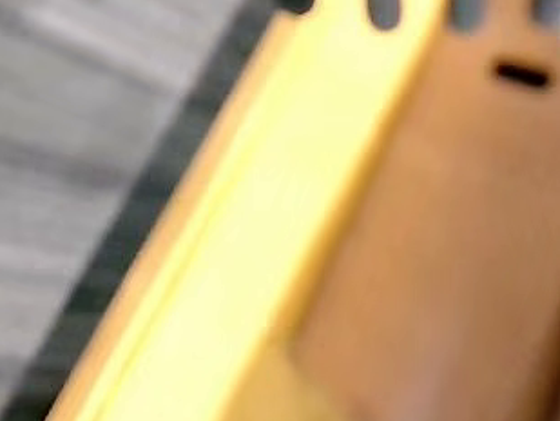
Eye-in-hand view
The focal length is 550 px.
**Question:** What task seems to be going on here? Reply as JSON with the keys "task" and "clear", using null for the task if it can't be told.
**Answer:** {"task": null, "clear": false}

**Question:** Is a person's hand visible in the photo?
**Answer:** No, there is no hand in view.

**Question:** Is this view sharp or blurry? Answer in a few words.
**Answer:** Quite blurry

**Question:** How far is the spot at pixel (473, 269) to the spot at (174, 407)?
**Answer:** 12.9in

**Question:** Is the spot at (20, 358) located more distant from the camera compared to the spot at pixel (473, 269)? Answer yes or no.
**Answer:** yes

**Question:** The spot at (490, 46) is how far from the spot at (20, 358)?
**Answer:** 25.5in

